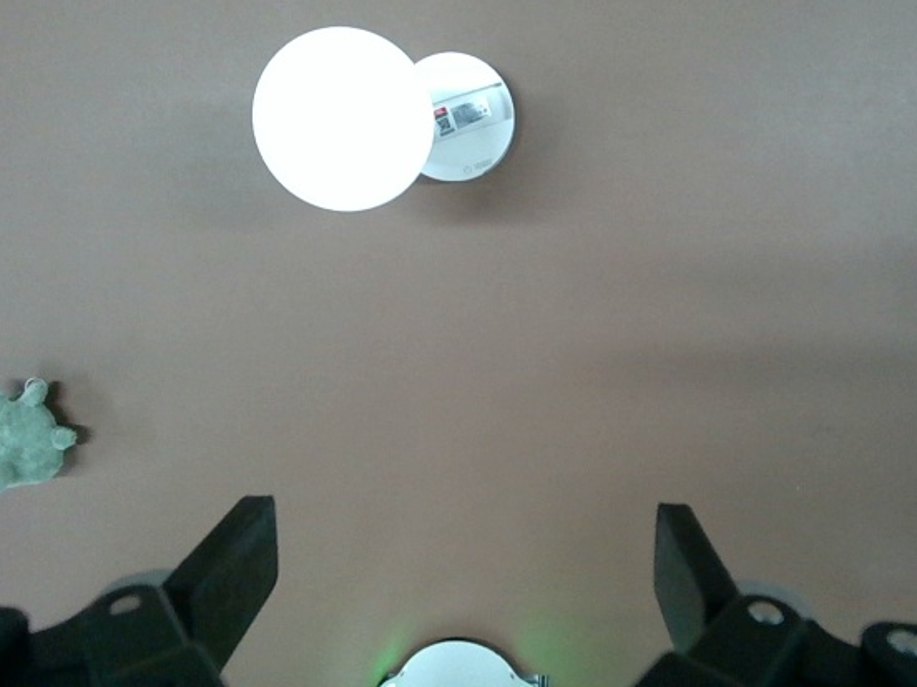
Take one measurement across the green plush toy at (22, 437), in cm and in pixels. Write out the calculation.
True size ≈ 9.3 cm
Edges: (19, 396), (26, 484)
Apparent size = √((26 − 19)² + (484 − 396)²) = 88 px
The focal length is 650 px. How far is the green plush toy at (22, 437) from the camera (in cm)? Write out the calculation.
Depth = focal length × true size ÷ apparent size = 650 × 9.3 ÷ 88 = 68.7 cm
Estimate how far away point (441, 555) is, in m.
0.722
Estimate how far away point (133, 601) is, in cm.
10.5
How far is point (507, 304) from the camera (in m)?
0.668
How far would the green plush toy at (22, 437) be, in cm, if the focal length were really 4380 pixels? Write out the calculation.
Depth = focal length × true size ÷ apparent size = 4380 × 9.3 ÷ 88 = 462.9 cm
